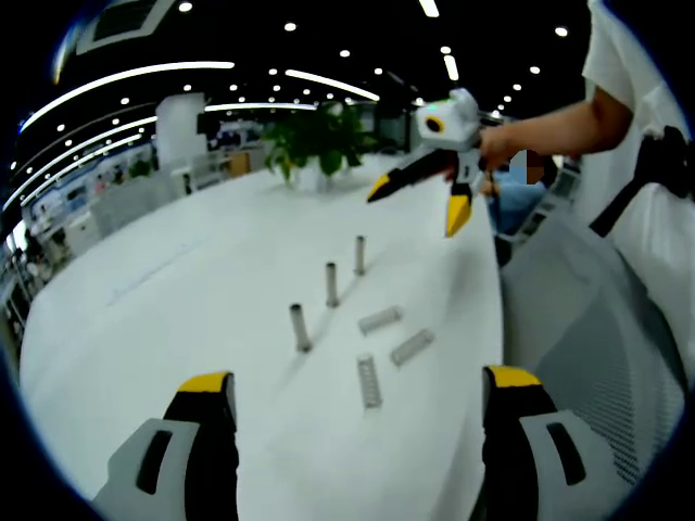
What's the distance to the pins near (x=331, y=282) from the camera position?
Approximately 25.9 centimeters.
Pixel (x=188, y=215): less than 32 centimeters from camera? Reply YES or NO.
NO.
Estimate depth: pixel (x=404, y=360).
Approximately 21.0 centimeters.
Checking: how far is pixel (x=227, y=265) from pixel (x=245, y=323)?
Approximately 15.3 centimeters.
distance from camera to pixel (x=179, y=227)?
Approximately 50.9 centimeters.
